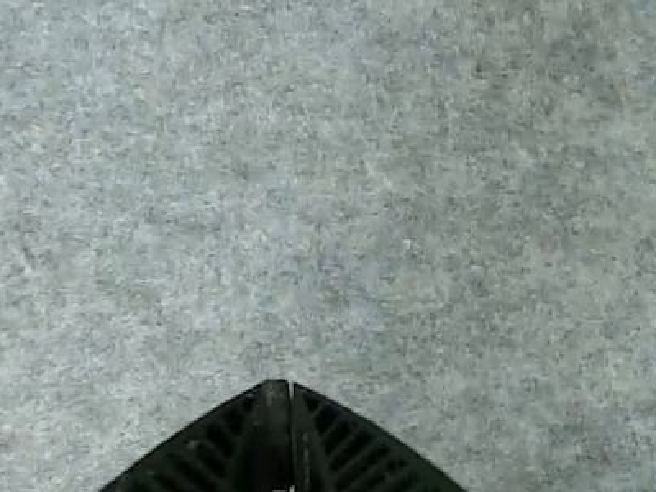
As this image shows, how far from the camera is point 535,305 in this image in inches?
10.94

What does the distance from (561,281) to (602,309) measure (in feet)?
0.062

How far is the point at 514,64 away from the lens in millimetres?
277

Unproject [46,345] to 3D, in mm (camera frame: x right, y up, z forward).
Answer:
(-100, -35, 263)

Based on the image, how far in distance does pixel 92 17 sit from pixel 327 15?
82 millimetres

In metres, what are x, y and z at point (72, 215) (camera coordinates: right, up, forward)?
(-0.090, 0.011, 0.264)

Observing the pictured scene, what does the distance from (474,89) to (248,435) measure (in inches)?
7.62

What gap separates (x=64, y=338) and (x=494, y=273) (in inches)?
6.20

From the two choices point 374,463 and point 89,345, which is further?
point 89,345

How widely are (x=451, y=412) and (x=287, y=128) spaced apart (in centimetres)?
12.1

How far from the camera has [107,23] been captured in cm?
26.4

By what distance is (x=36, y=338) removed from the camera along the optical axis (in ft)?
0.862

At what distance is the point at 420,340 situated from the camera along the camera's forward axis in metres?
0.274

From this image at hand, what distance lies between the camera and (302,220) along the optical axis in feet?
0.886

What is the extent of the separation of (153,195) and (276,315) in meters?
0.061

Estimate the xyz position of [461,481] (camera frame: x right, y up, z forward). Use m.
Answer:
(0.050, -0.088, 0.276)

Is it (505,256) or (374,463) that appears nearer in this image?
(374,463)

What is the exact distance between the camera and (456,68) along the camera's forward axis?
0.275 metres

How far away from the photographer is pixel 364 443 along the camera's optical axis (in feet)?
0.382

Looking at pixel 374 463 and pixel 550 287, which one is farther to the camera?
pixel 550 287

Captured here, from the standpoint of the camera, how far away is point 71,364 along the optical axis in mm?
264
